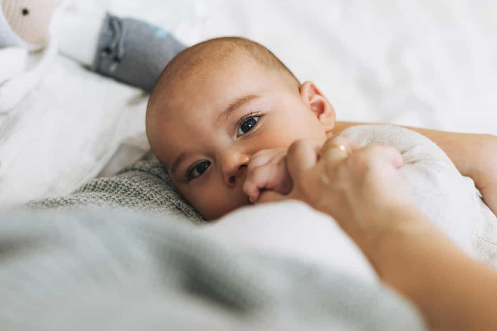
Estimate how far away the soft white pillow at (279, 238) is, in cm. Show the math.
Edges: (202, 229), (372, 269)
Real size ≈ 8.5 cm
Size in the image = √((372 - 202)² + (269 - 229)²) = 175 px
Focal length ≈ 720 px
Distance = focal length · real size / size in the image = 720 · 8.5 / 175 = 35.0 cm
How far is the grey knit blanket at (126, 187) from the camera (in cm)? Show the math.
Edges: (30, 206), (203, 220)
Real size ≈ 11.7 cm
Size in the image = √((203 - 30)² + (220 - 206)²) = 174 px
Distance = focal length · real size / size in the image = 720 · 11.7 / 174 = 48.4 cm
